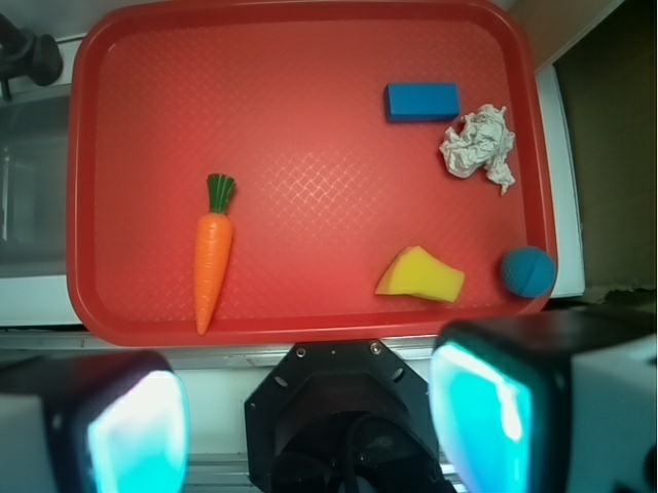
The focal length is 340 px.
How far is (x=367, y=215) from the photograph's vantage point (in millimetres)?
297

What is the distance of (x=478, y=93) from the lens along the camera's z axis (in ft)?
0.995

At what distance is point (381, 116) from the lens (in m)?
0.302

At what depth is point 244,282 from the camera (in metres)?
0.291

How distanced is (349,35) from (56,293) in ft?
1.190

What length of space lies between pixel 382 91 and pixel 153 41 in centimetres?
21.9

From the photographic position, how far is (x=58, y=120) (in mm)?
308

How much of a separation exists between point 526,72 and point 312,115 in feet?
0.651

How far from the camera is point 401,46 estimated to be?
30.6cm

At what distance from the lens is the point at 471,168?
11.50 inches

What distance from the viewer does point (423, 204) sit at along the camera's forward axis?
0.298m

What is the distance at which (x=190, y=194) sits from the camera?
29.6 cm

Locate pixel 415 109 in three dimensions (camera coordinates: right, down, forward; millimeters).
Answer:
(90, -124, 291)

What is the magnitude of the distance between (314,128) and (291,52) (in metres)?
0.076

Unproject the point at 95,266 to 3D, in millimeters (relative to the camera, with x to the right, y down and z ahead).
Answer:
(-192, 13, 291)

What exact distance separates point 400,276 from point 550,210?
0.485 feet

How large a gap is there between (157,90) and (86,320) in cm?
21.2

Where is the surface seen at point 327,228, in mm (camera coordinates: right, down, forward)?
(13, -20, 296)
